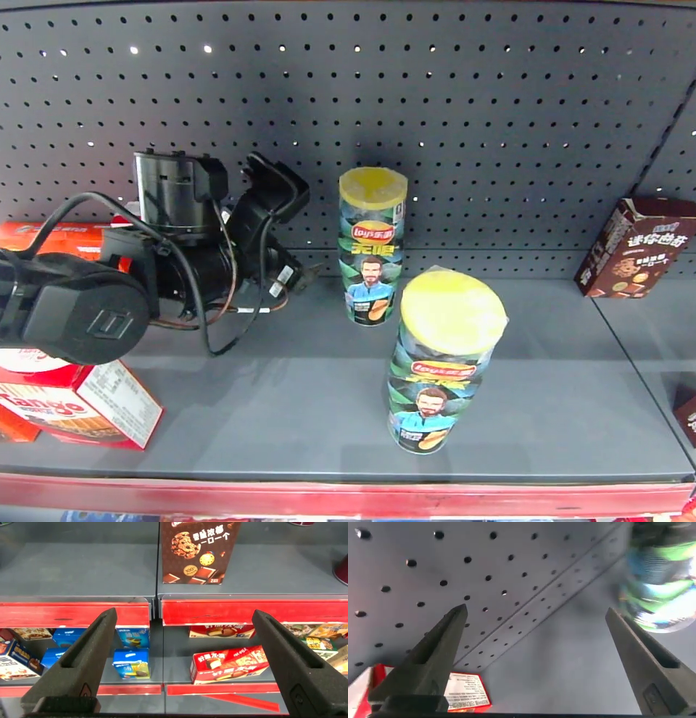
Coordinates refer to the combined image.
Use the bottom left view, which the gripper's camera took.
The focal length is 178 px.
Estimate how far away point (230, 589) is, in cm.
27.2
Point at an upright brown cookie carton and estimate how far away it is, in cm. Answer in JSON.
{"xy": [195, 552], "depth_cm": 23.2}
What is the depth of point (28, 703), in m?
0.061
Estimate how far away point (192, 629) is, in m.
0.629
